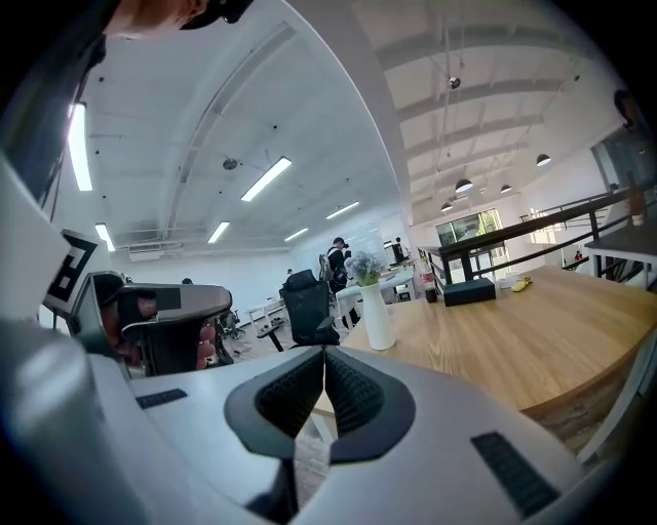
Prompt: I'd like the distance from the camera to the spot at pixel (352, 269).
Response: approximately 0.520 meters

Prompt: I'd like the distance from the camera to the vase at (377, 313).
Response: approximately 0.497 meters

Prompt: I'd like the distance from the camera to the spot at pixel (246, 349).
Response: approximately 2.868 meters

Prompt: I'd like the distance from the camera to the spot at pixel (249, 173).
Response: approximately 2.908 meters

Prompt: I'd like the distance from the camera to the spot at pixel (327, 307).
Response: approximately 1.402 meters

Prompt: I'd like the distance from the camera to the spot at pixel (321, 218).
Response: approximately 6.290 meters

